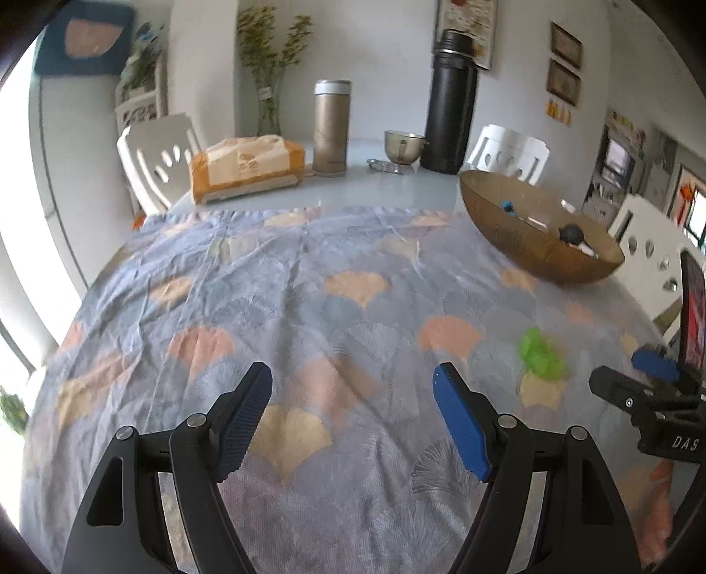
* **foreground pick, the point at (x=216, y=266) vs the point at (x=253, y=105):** the point at (x=216, y=266)
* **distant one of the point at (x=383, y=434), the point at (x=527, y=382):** the point at (x=527, y=382)
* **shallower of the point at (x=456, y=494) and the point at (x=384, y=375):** the point at (x=456, y=494)
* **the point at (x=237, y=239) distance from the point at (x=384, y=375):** 22.4cm
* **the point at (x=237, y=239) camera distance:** 28.8cm
